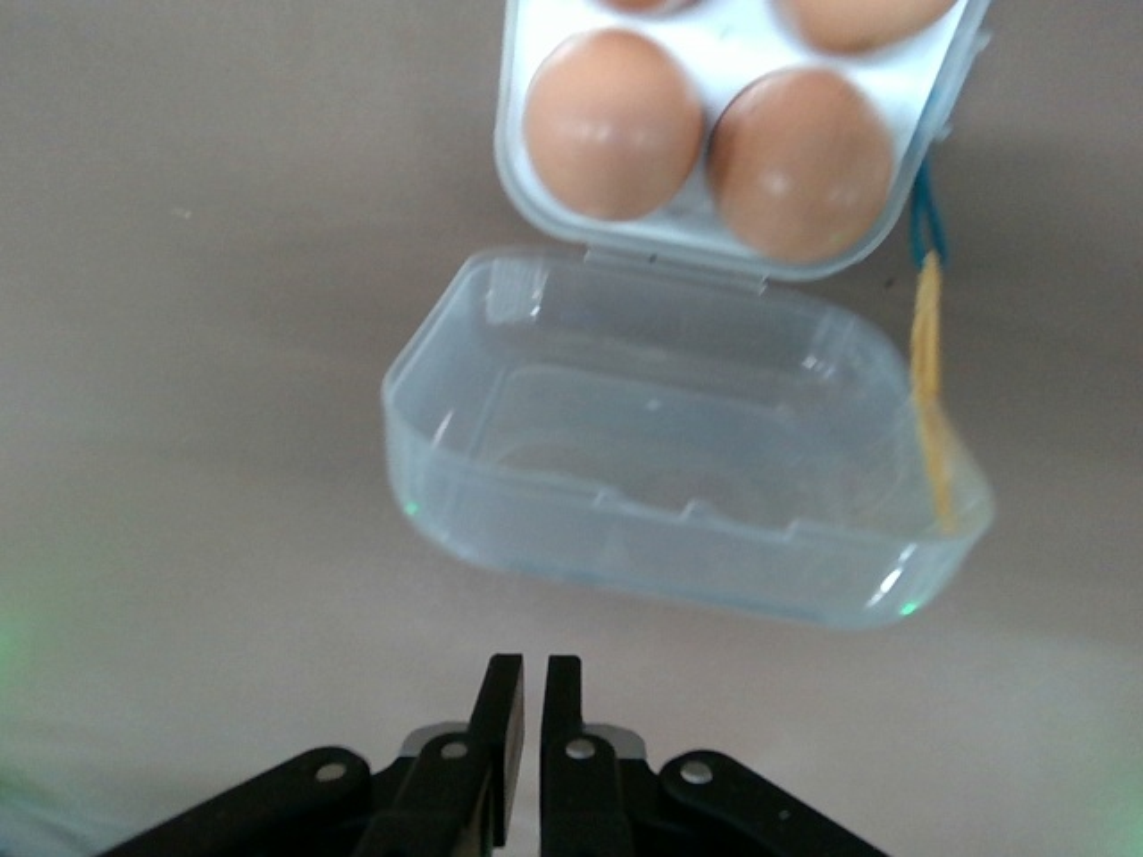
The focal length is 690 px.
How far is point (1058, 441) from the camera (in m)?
0.242
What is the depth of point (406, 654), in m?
0.348
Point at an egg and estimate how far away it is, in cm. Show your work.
Position in the image: (613, 111)
Edges: (545, 59), (678, 192)
Apparent span = √((678 - 545)² + (192 - 59)²) = 188 px
Actual span ≈ 4.3 cm
Distance from the camera = focal length × actual span / apparent span = 690 × 4.3 / 188 = 15.8 cm
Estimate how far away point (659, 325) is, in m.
0.227
